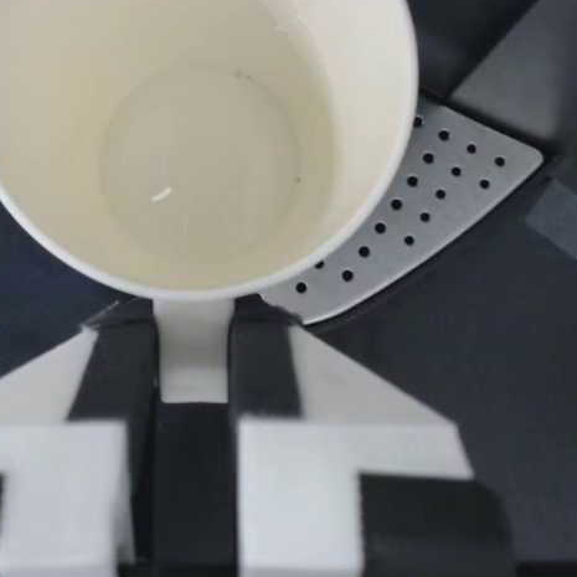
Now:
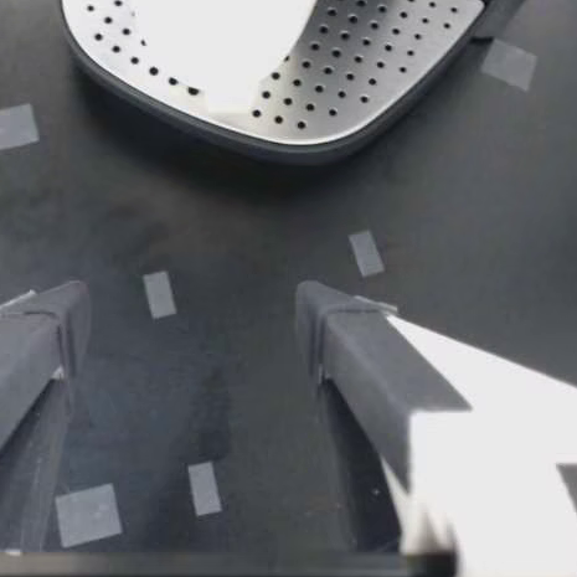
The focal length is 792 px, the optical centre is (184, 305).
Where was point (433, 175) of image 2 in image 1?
[426, 356]
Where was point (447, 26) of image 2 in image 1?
[486, 185]
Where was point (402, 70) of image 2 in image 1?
[407, 242]
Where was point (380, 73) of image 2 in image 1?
[376, 241]
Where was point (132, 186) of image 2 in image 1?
[40, 309]
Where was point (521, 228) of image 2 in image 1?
[521, 447]
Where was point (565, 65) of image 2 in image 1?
out of view
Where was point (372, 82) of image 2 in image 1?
[363, 253]
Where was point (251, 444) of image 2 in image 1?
out of view
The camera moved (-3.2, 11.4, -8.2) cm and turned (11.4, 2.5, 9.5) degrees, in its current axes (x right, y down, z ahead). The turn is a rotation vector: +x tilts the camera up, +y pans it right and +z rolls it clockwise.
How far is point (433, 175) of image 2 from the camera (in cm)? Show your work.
In image 1: (426, 356)
Lens distortion: small
With the camera's turn undone = (426, 356) rotated by (-11.4, -2.5, -9.5) degrees = (413, 477)
Disparity in y = 477 - 175 = 302 px
Pixels from centre = 477 - 305 = 172 px
Depth = (focal length × move down - pixels from centre × move ahead) / disparity = (792 × 11.4 - 172 × (-8.2)) / 302 = (9028.8 - (-1410.4)) / 302 = 10439.2 / 302 = 34.6 cm
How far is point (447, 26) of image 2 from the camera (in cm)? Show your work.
In image 1: (486, 185)
Lens distortion: small
With the camera's turn undone = (486, 185) rotated by (-11.4, -2.5, -9.5) degrees = (432, 300)
Disparity in y = 300 - 26 = 274 px
Pixels from centre = 300 - 305 = -5 px
Depth = (focal length × move down - pixels from centre × move ahead) / disparity = (792 × 11.4 - (-5) × (-8.2)) / 274 = (9028.8 - 41) / 274 = 8987.8 / 274 = 32.8 cm
